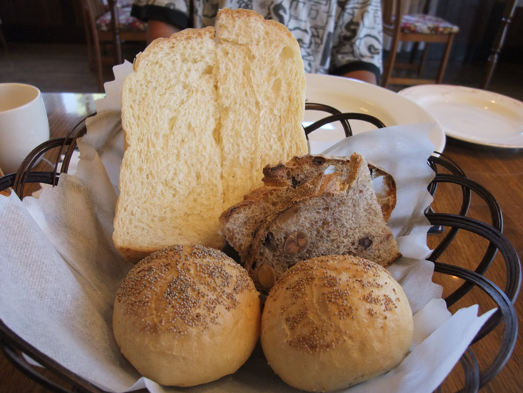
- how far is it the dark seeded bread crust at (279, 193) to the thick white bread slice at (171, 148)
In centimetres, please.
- 7.4 centimetres
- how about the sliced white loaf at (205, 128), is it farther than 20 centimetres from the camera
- yes
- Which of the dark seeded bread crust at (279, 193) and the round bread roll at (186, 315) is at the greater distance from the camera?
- the dark seeded bread crust
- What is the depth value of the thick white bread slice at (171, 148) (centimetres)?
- 26.9 centimetres
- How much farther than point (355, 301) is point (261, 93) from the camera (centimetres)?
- 9.3 centimetres
